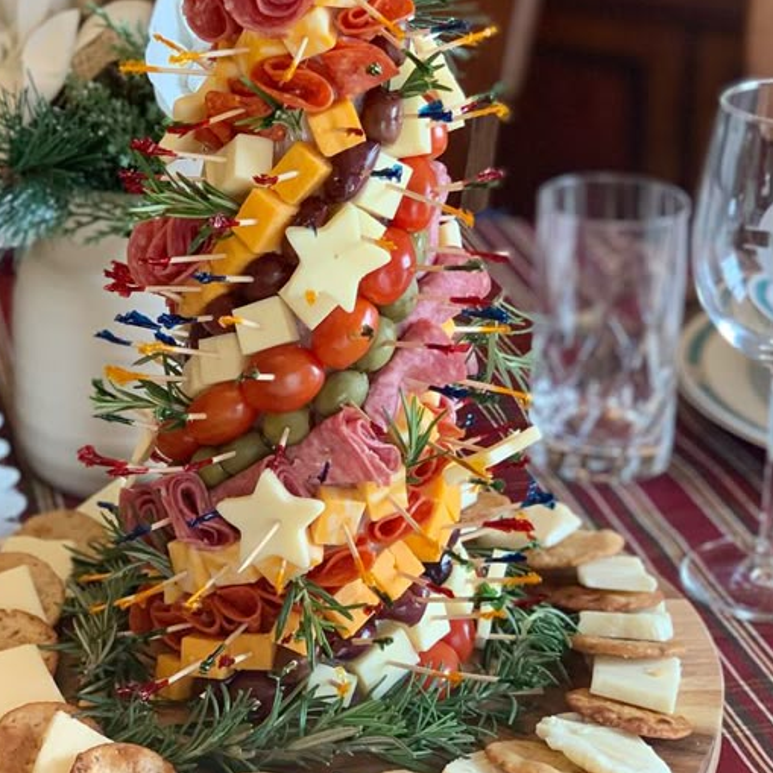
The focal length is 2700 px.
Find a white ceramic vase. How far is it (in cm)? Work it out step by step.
Position in the image: (67, 359)
Endpoints: (67, 492), (70, 240)
Span in pixels = √((70 − 67)² + (492 − 240)²) = 252 px
Physical span ≈ 13.4 cm
Distance from the camera = focal length × physical span ÷ span in pixels = 2700 × 13.4 ÷ 252 = 143.6 cm
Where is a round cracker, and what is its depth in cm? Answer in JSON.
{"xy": [547, 769], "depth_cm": 116.0}
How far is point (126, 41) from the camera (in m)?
1.37
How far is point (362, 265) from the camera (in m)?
1.16
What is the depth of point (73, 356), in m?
1.43
